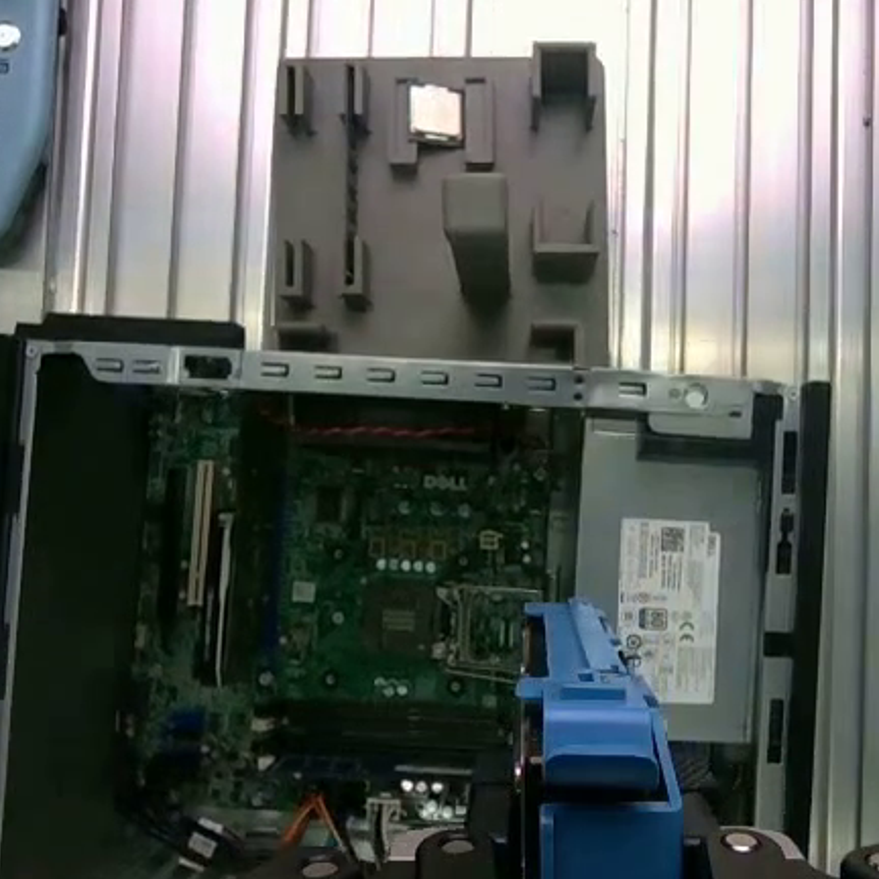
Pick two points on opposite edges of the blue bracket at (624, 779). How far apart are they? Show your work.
Real span ≈ 2.1 cm
Edge pixels: (544, 787), (674, 775)
Span in pixels = √((674 − 544)² + (787 − 775)²) = 131 px
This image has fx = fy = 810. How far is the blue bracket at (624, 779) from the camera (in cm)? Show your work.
Distance from the camera = focal length × real span ÷ span in pixels = 810 × 2.1 ÷ 131 = 13.0 cm
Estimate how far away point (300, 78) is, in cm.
48.6
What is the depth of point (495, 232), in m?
0.368
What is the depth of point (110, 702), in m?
0.445
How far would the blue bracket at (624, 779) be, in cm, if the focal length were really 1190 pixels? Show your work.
Distance from the camera = focal length × real span ÷ span in pixels = 1190 × 2.1 ÷ 131 = 19.1 cm
